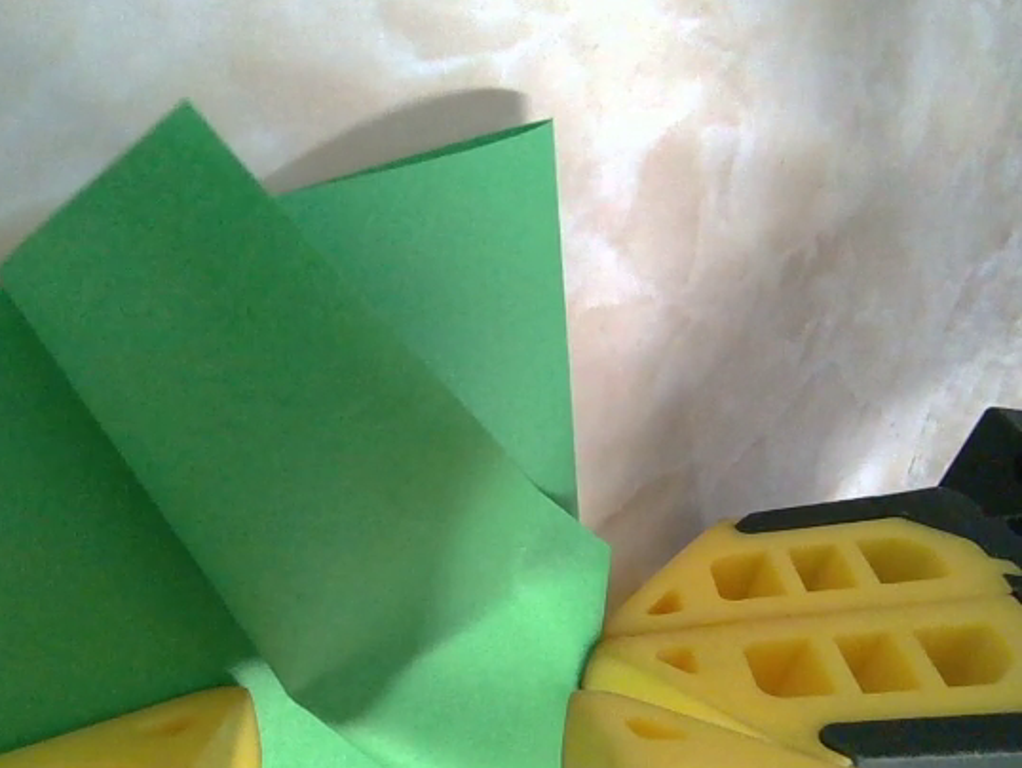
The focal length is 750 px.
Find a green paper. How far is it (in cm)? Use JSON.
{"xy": [352, 504], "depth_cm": 8.4}
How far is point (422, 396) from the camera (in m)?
0.08
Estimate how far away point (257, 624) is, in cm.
8.2
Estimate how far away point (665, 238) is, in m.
0.12
